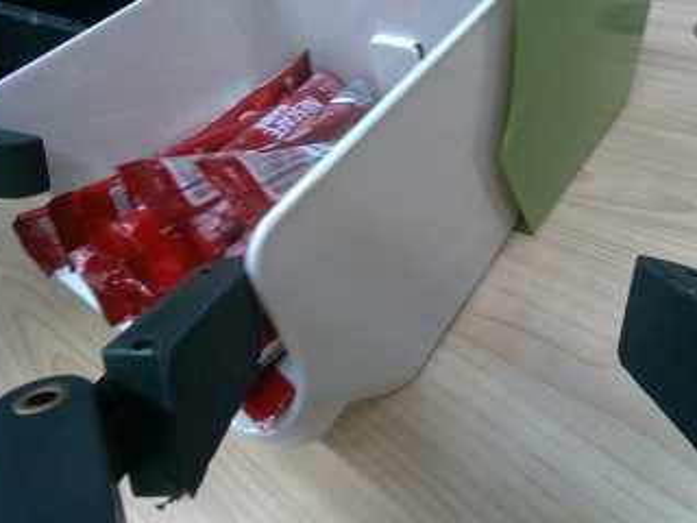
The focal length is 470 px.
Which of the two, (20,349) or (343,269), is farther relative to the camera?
(20,349)

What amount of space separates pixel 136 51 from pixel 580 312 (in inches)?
7.89

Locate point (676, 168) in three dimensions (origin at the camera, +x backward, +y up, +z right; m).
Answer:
(-0.216, 0.045, 0.160)

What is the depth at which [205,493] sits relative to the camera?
175 mm

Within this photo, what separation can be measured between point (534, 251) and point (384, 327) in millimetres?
101

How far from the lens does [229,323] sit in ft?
0.266

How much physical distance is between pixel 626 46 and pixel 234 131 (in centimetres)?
18.4

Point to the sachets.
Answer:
[203,173]

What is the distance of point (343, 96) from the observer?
0.208 m

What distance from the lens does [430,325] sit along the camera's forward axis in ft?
0.568

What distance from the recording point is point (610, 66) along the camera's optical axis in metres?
0.205

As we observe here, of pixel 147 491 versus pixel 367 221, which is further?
pixel 367 221

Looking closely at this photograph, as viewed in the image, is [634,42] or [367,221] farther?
[634,42]

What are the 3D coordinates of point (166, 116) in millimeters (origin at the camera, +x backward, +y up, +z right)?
(-203, 60, -75)

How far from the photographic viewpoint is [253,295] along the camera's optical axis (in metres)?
0.088

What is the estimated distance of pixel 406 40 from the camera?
0.634ft

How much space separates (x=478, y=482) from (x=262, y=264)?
0.117 metres

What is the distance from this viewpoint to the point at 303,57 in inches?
8.99
